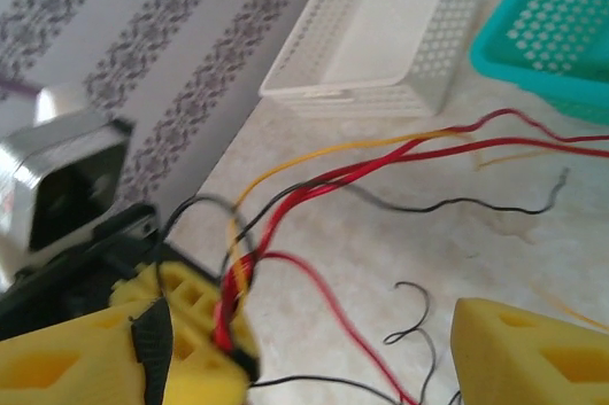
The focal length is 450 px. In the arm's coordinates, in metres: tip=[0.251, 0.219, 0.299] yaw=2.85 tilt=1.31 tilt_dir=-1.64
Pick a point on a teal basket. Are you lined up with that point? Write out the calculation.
Teal basket: pixel (581, 31)
Where the gripper would land, going straight down: below the picture
Gap right in the picture ≈ 0.118 m
Gap up in the picture ≈ 0.317 m
Picture right, in the arm's axes = (cos(yaw), sin(yaw)) = (cos(2.85), sin(2.85)) = (-0.958, 0.287)
Picture up, in the arm's axes = (-sin(yaw), cos(yaw)) = (-0.287, -0.958)
Move = gap right × picture right + gap up × picture up = 0.118 × (-0.958, 0.287) + 0.317 × (-0.287, -0.958) = (-0.204, -0.270) m
Goal = tip + move = (0.251, 0.219) + (-0.204, -0.270) = (0.047, -0.051) m
Distance to move = √((-0.204)² + (-0.270)²) = 0.338 m
Lined up (within 0.02 m)? 0.338 ≥ 0.02, so no
